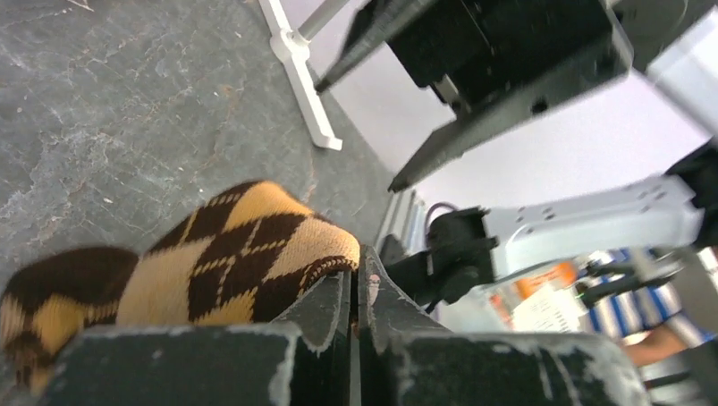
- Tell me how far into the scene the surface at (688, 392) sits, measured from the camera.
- 325.4 cm, roughly.
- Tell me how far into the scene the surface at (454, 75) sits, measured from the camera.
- 23.2 cm, roughly.
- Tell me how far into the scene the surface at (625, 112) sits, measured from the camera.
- 62.5 cm, roughly.
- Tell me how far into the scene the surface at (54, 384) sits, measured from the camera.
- 3.1 cm, roughly.
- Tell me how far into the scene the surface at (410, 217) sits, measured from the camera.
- 68.8 cm, roughly.
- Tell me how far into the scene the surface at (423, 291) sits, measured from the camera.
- 45.3 cm, roughly.
